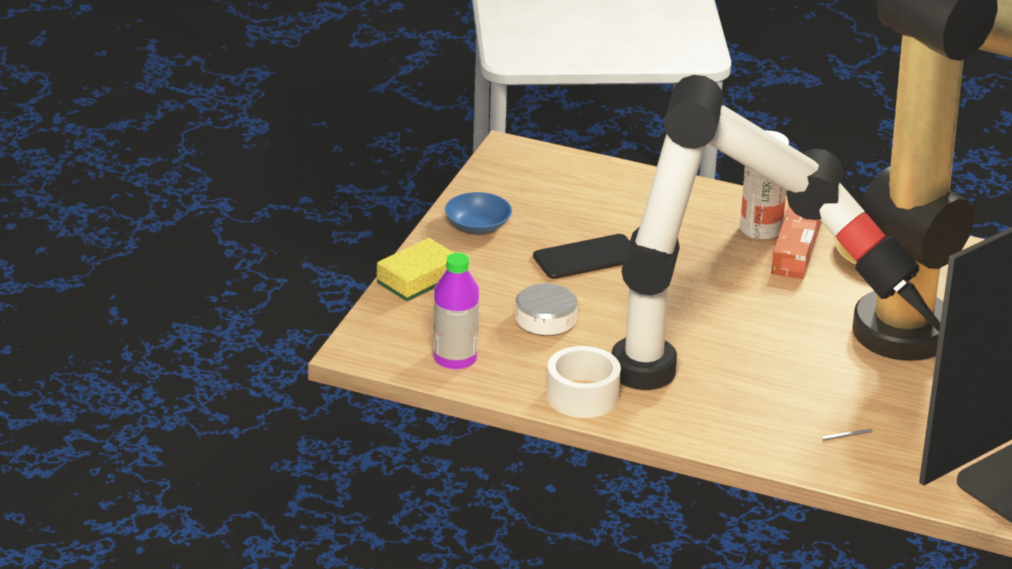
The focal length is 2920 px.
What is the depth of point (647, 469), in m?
4.894
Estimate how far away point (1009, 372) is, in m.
3.523
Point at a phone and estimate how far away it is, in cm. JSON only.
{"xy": [582, 255], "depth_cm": 412.2}
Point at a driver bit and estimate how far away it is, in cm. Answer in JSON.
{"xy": [846, 434], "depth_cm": 379.2}
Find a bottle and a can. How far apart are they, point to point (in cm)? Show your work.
Bottle: pixel (456, 315), depth ≈ 384.8 cm
Can: pixel (546, 309), depth ≈ 395.9 cm
Difference in the image plane ≈ 12.0 cm
Depth difference = 395.9 − 384.8 = 11.1 cm
Straight-line distance = √(difference in the image plane² + depth difference²) = √(12.0² + 11.1²) = 16.3 cm
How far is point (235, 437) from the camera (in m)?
4.936
